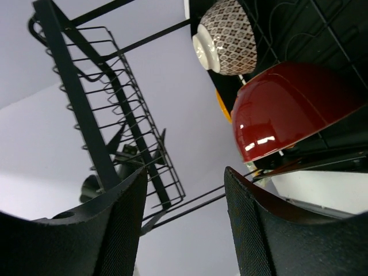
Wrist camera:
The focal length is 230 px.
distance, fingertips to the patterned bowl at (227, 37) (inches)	8.7
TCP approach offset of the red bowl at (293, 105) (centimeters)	4.7
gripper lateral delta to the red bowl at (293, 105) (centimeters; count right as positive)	8.0
